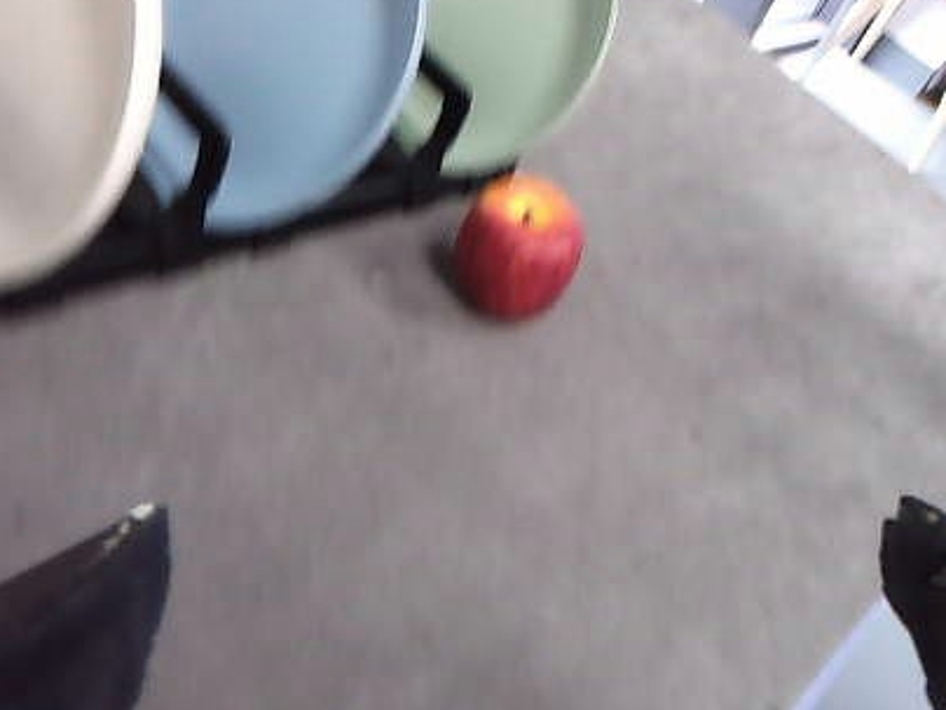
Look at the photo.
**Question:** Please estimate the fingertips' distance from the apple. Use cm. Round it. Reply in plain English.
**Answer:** roughly 44 cm

